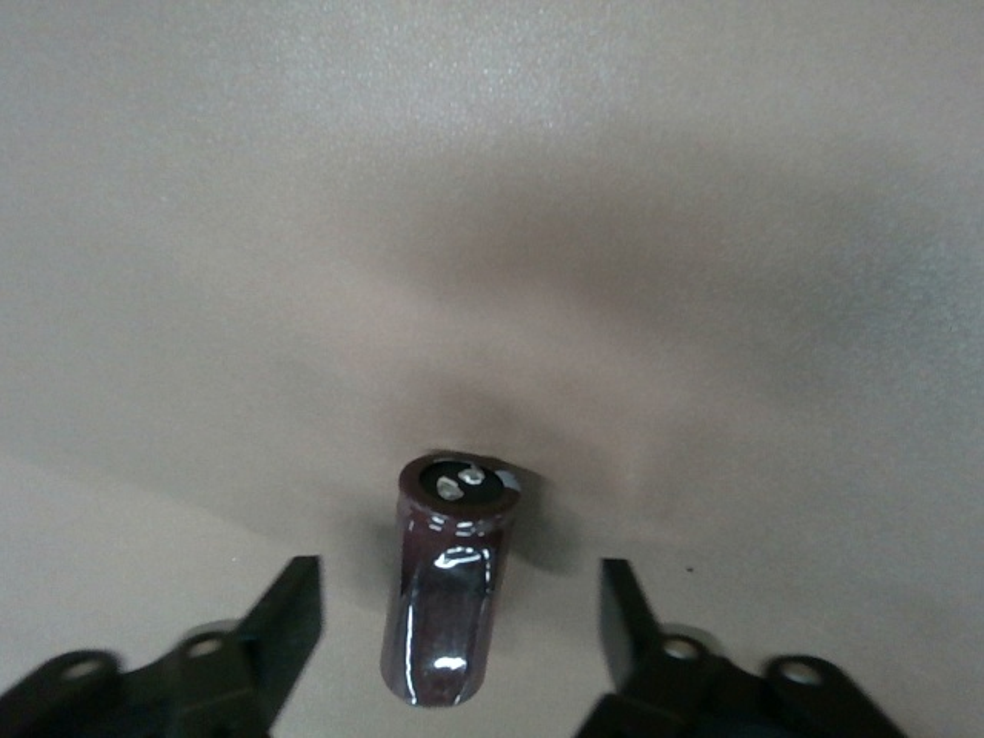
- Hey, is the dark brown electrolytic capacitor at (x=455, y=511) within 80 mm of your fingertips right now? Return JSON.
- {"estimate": true}
